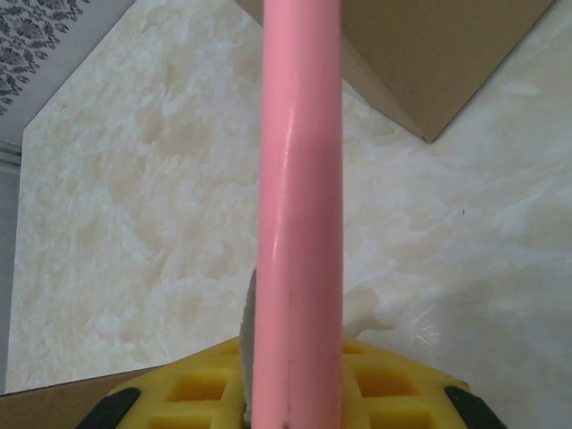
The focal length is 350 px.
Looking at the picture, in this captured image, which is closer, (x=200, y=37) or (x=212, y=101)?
(x=212, y=101)

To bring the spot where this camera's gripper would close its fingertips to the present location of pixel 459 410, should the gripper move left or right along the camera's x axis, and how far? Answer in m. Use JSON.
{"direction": "right", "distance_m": 0.028}

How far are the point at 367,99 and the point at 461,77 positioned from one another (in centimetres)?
5.1

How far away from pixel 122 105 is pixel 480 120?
1.237 feet

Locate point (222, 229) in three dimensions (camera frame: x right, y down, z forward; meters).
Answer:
(-0.049, 0.009, 0.274)

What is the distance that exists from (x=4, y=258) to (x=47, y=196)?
196 mm

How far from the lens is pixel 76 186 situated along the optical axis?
0.440 metres

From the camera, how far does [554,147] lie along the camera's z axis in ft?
0.521

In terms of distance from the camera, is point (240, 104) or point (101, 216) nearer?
point (240, 104)

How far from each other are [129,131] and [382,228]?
0.312 m

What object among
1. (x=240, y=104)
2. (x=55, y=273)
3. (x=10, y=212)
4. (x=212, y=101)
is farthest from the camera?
(x=10, y=212)

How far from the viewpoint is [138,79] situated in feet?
1.293

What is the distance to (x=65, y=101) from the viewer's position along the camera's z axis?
51.0 centimetres

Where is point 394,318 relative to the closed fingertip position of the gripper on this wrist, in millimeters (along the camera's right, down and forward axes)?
(57, 18, 93)

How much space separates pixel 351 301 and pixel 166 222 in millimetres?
191

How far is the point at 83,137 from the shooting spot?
1.493 ft

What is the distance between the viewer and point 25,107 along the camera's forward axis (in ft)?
1.830

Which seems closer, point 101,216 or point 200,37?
point 200,37

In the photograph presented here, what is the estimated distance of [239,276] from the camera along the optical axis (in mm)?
256

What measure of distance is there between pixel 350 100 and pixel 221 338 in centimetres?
18.8

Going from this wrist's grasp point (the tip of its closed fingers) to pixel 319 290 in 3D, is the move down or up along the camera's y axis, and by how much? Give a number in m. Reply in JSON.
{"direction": "up", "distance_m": 0.025}

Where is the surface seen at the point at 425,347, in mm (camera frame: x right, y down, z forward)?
(70, 65, 175)

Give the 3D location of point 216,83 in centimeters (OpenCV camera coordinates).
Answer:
(-6.2, -11.9, 31.1)

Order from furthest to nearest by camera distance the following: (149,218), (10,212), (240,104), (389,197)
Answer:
(10,212) → (149,218) → (240,104) → (389,197)

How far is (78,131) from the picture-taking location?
467 millimetres

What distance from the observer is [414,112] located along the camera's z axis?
6.36 inches

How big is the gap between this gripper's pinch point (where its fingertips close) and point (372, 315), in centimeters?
11.3
